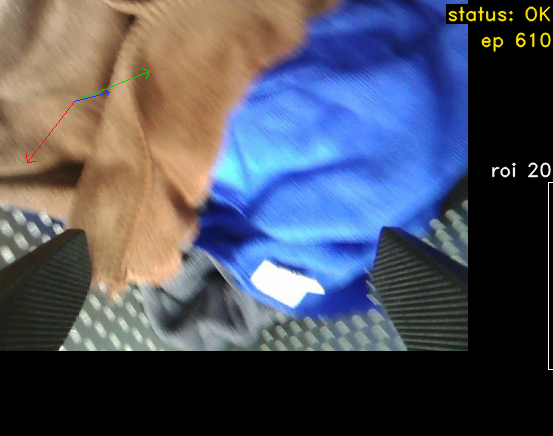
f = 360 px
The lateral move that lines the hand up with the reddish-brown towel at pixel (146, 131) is 34 millimeters left.
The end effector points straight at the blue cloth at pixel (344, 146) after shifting 55 millimeters right and 16 millimeters up.
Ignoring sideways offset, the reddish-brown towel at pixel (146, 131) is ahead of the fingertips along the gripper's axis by 38 millimeters.
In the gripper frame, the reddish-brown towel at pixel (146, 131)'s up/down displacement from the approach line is 32 millimeters up.
